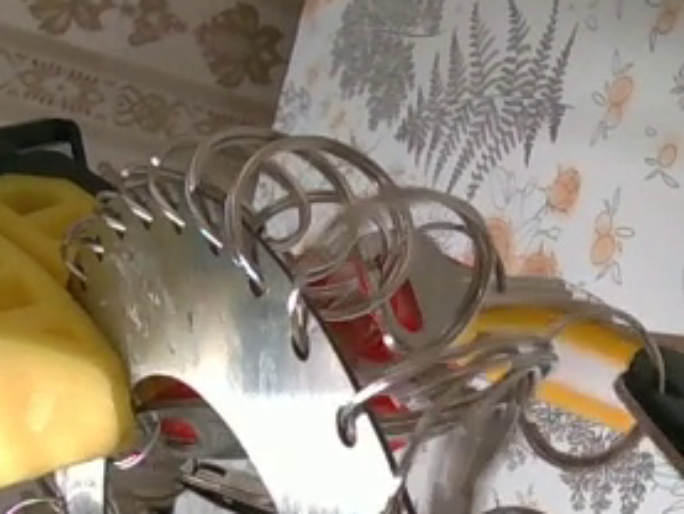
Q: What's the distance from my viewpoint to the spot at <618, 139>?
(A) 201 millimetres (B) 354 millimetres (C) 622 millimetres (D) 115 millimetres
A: B
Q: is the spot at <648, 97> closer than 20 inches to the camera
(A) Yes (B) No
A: A
